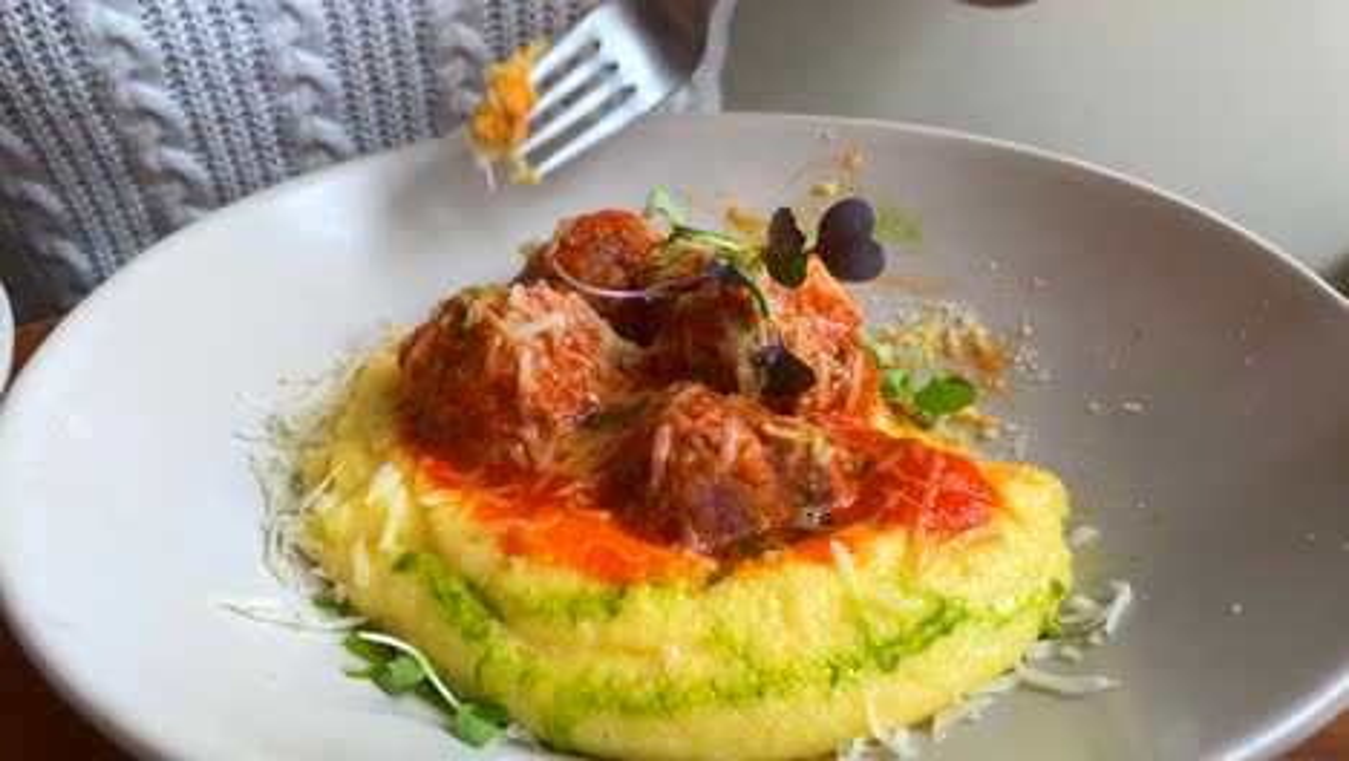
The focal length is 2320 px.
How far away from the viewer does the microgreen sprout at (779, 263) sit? around 47 cm
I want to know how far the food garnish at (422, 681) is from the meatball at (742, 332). around 10 cm
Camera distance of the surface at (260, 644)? around 42 cm
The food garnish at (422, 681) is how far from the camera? around 42 cm
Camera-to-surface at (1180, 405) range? around 47 cm
